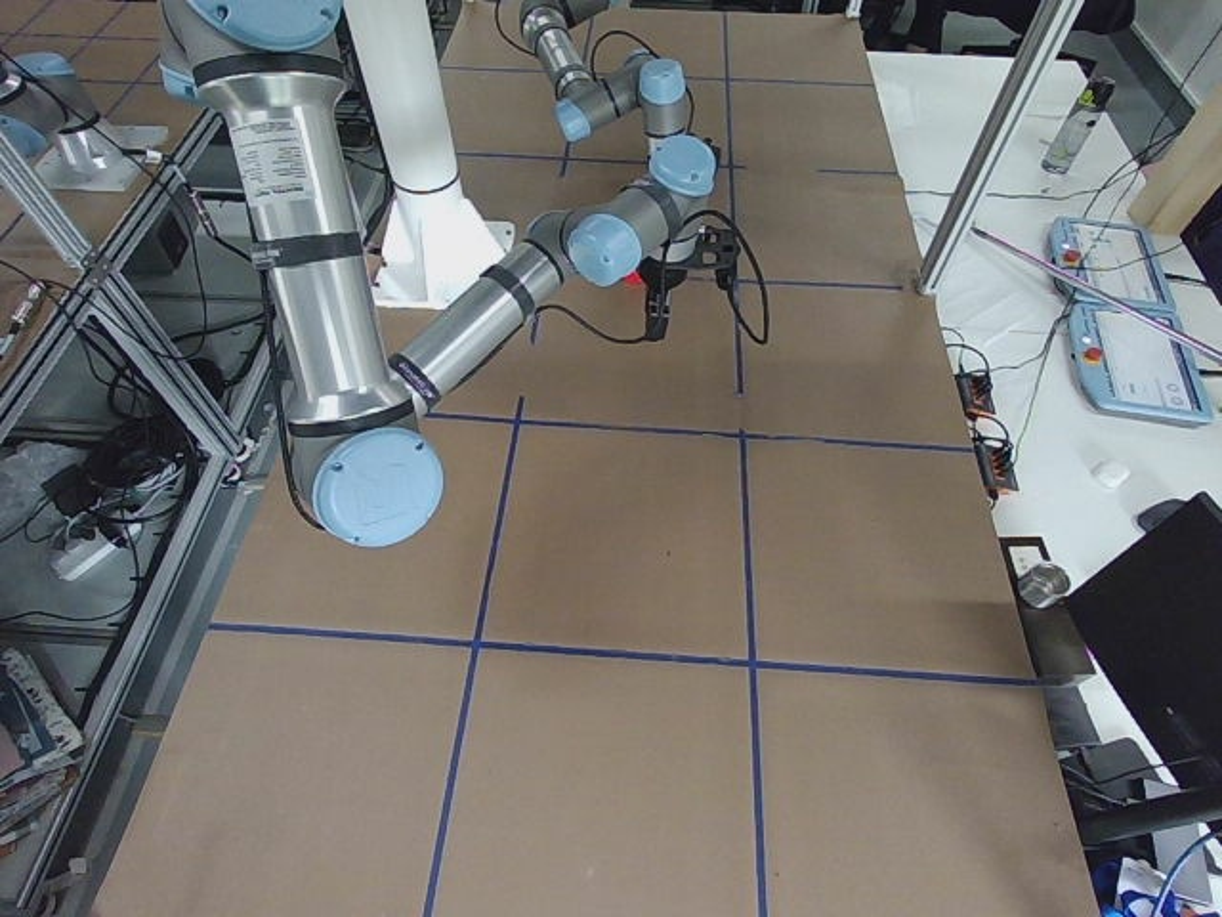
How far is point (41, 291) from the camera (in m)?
1.461
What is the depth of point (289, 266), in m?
0.597
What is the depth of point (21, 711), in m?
1.558
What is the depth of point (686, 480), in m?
1.185
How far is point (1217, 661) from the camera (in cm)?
77.5
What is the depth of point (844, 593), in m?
1.071
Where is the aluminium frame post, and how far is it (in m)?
(1014, 115), 1.115 m
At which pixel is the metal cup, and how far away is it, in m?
(1041, 587), 1.086 m
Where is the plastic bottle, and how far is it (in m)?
(1066, 149), 1.812 m
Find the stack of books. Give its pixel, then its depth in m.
(41, 749), 1.533 m
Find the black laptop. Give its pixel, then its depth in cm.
(1152, 623), 85.9 cm
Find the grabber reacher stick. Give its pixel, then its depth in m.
(1144, 318), 1.501 m
